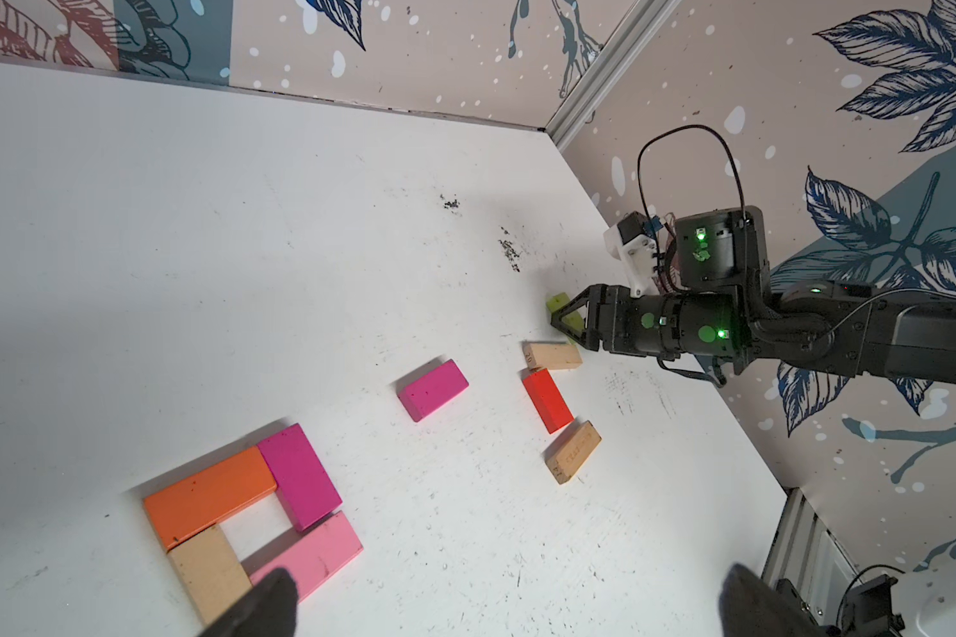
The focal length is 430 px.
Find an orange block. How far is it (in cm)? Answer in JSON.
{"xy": [198, 501], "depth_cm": 24.5}
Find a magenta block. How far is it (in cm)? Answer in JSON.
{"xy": [310, 498], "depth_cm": 27.7}
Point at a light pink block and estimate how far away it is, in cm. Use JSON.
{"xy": [323, 552], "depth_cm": 26.8}
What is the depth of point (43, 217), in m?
0.279
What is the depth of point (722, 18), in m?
0.624
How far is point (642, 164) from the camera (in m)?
0.754
